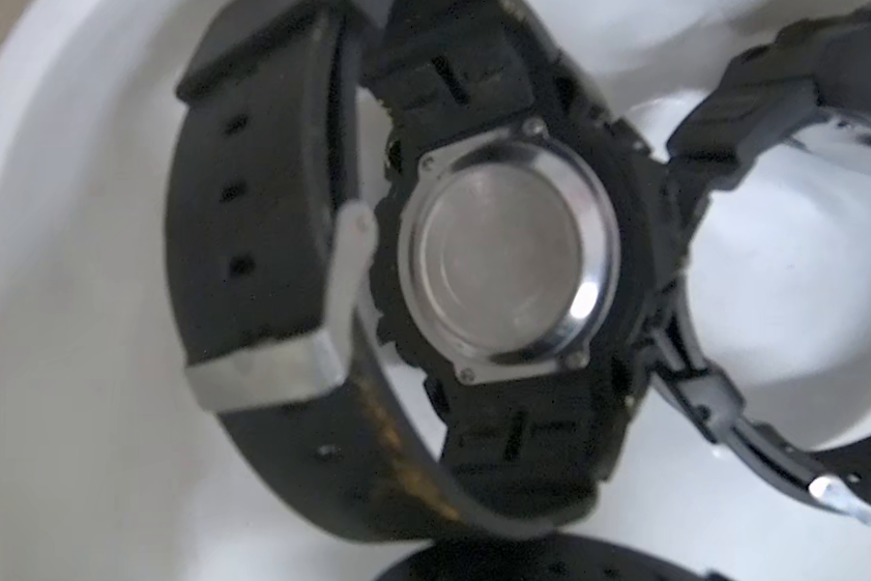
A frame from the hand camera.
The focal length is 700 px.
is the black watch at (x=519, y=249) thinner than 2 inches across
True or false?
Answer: false
